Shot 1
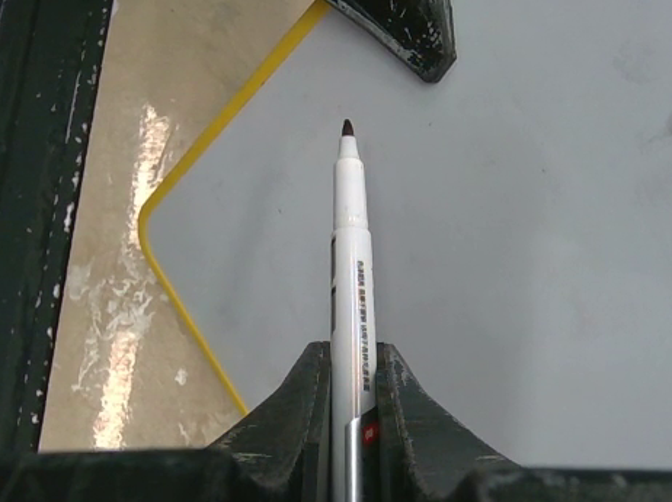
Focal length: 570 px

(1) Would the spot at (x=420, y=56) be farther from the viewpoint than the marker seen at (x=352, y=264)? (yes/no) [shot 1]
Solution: Yes
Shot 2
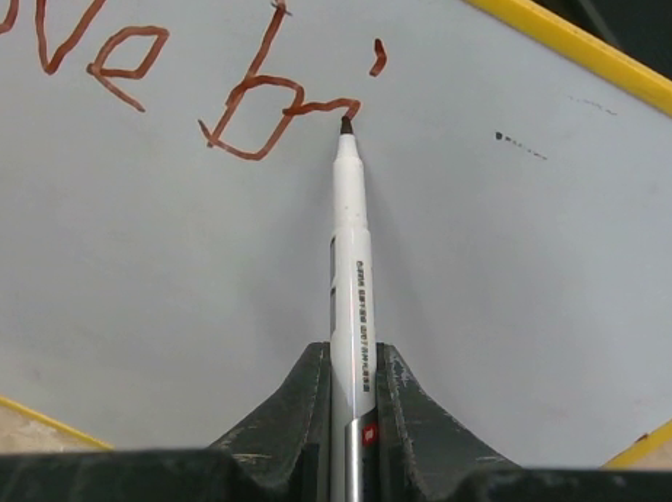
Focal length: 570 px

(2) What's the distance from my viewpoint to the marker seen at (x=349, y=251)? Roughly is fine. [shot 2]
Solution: ~13 cm
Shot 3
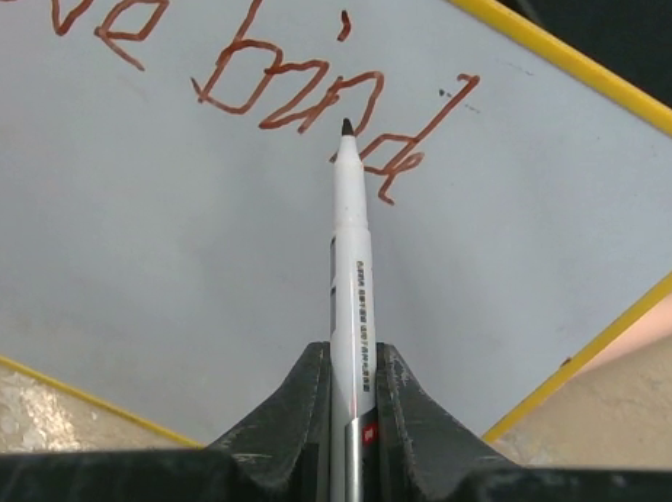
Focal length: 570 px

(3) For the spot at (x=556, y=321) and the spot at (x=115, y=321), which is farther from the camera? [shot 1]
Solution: The spot at (x=115, y=321)
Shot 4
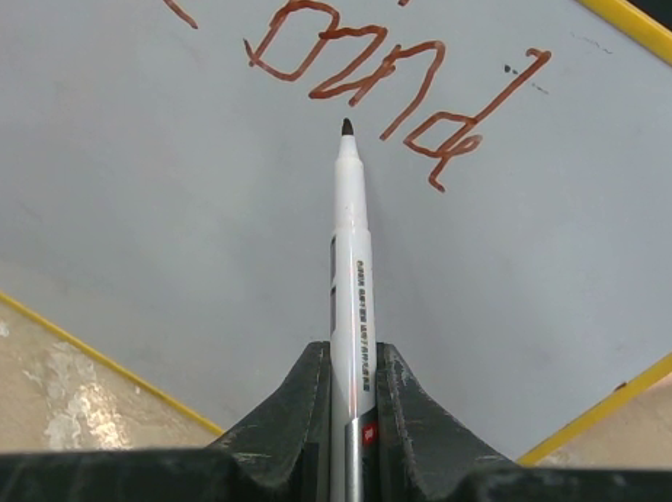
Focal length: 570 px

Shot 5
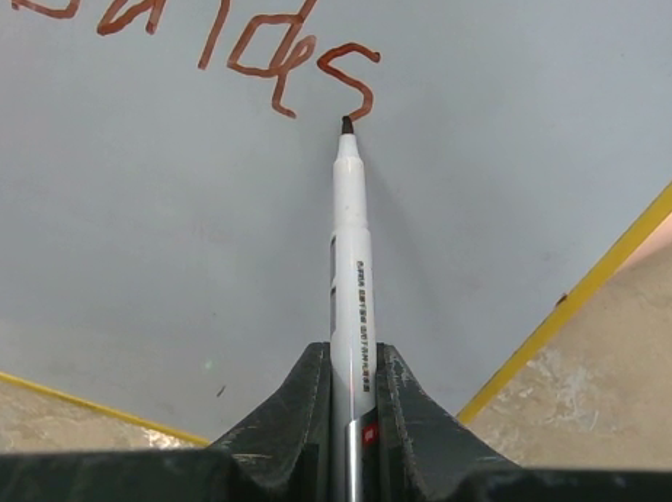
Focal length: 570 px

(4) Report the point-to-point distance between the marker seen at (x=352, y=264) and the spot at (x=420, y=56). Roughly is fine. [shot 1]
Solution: ~9 cm
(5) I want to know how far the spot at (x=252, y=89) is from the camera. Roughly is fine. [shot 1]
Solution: ~25 cm
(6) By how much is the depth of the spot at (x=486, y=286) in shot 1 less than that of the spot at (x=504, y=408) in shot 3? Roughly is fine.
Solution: 6 cm
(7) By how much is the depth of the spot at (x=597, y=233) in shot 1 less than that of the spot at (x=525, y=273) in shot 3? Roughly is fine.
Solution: 4 cm
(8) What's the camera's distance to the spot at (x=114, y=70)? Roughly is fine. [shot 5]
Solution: ~16 cm
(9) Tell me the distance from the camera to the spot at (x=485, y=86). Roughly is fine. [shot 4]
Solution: ~19 cm
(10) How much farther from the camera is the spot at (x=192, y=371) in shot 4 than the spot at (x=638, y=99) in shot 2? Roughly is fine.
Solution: 18 cm
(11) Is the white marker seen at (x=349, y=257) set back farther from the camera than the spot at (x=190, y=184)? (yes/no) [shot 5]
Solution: No
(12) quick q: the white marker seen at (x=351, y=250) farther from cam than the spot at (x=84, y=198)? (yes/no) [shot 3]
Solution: No
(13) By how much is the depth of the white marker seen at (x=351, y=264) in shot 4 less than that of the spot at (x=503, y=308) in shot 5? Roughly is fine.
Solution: 6 cm
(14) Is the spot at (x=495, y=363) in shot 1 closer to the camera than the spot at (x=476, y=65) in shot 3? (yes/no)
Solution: No
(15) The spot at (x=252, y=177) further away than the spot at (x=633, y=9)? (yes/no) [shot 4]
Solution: Yes
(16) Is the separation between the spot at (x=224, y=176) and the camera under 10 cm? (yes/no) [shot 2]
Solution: No
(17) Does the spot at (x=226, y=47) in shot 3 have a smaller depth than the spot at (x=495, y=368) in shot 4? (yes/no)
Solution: Yes
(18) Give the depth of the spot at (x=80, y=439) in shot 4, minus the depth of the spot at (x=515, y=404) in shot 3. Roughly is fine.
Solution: 5 cm
